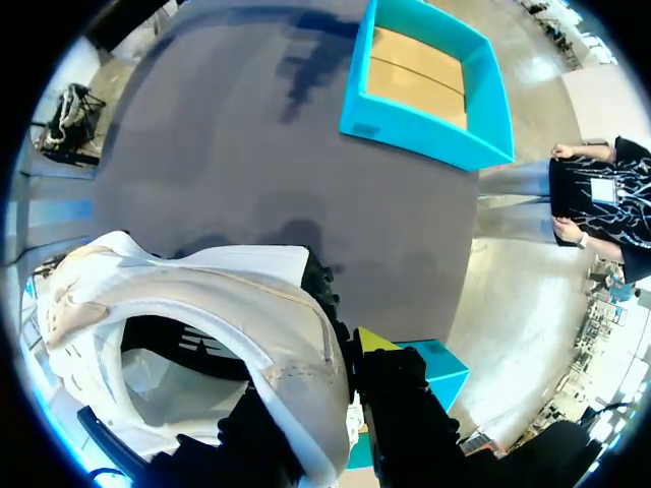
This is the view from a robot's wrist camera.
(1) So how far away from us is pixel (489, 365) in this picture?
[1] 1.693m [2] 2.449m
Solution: [1]
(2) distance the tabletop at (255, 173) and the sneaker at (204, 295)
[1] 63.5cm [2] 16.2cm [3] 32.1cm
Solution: [3]
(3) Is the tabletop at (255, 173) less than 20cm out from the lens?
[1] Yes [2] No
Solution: [2]
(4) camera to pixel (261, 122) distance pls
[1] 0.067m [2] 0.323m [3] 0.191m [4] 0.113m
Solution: [2]
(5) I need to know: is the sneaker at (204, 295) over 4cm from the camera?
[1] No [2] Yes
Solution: [2]
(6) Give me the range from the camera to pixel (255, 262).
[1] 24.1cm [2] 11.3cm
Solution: [2]
